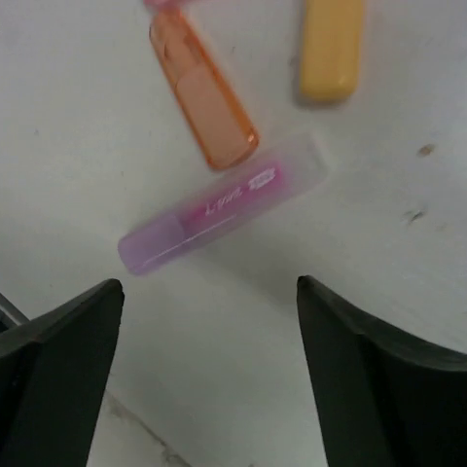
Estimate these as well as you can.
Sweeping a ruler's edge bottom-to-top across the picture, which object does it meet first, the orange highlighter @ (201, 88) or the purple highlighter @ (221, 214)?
the purple highlighter

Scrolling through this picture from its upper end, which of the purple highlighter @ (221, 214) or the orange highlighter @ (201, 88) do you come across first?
the orange highlighter

